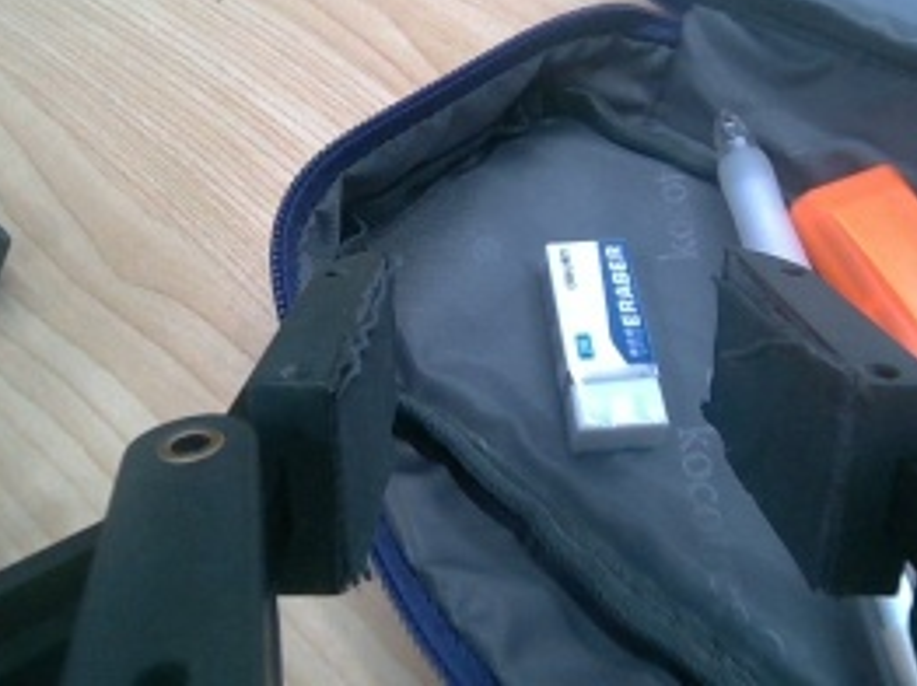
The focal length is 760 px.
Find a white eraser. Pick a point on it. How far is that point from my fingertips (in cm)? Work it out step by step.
Where the fingertips would meet: pixel (552, 309), depth ≈ 11.2 cm
White eraser: pixel (610, 365), depth ≈ 14.6 cm
Forward = object depth - fingertip depth = 14.6 - 11.2 = 3.4 cm
Right of the fingertips ≈ 1.4 cm
Down from the fingertips ≈ 1.3 cm
Distance = √(forward² + right² + down²) = √(3.4² + 1.4² + 1.3²) = 3.9 cm
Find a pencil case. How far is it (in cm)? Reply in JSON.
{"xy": [911, 50], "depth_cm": 15.9}
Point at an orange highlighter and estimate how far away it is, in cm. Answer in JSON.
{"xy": [887, 257], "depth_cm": 14.5}
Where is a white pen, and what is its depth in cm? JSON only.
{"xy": [747, 176], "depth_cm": 16.4}
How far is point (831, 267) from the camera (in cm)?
15.1
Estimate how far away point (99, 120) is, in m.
0.225
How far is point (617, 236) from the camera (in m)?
0.175
